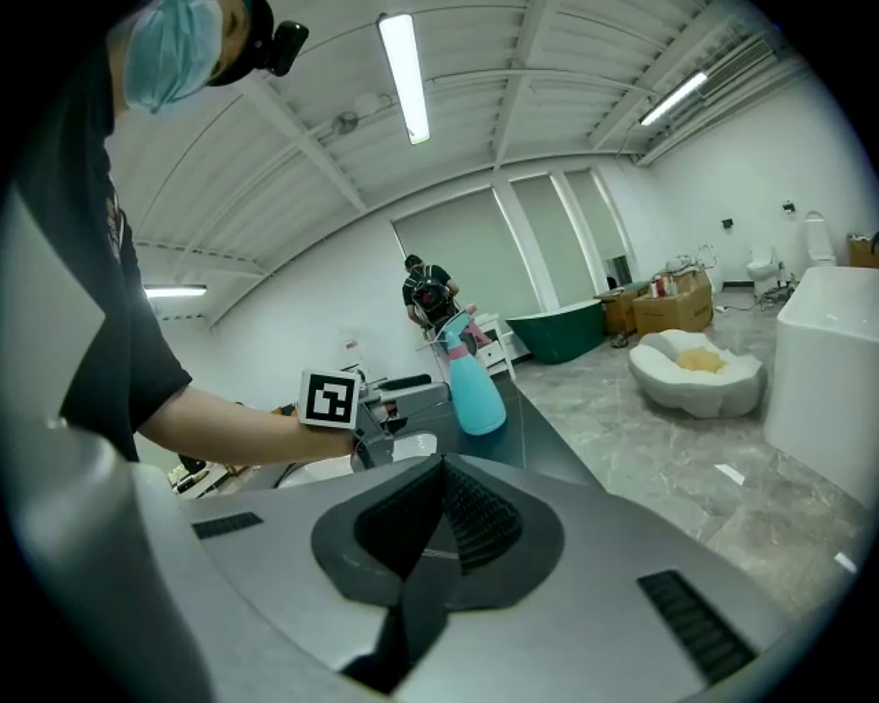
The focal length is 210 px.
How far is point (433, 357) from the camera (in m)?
2.54
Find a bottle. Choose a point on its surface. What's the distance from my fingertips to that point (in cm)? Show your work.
Where the fingertips would meet: at (428, 449), depth: about 10.7 cm
Bottle: at (475, 389), depth: about 32.8 cm
Ahead = object depth - fingertip depth = 32.8 - 10.7 = 22.1 cm
Right of the fingertips: about 6.2 cm
Down from the fingertips: about 0.7 cm
Distance = sqrt(ahead^2 + right^2 + down^2) = sqrt(22.1^2 + 6.2^2 + 0.7^2) = 23.0 cm
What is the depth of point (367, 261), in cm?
268.8
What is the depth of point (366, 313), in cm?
280.1
